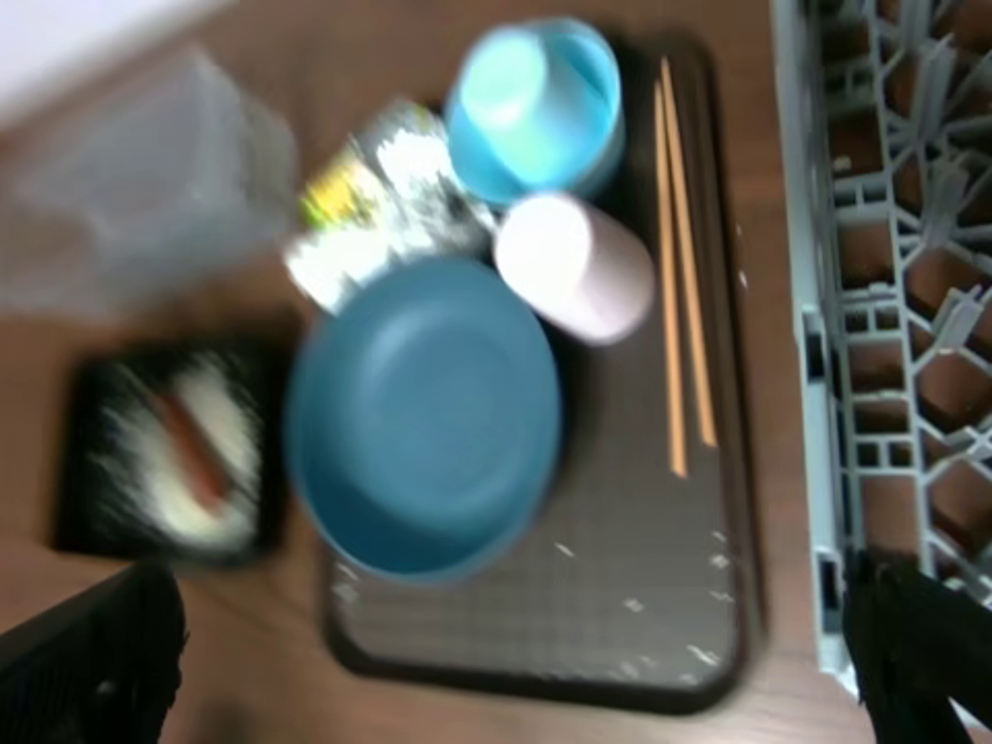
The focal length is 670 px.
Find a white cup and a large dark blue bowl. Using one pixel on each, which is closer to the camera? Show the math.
White cup: at (571, 257), depth: about 33.6 cm
Large dark blue bowl: at (424, 391), depth: about 46.7 cm
Depths: 33.6 < 46.7
Closer: white cup
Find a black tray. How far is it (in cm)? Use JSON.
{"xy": [608, 621], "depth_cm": 38.4}
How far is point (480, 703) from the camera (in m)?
0.415
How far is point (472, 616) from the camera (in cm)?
42.5
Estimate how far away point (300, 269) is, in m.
0.494
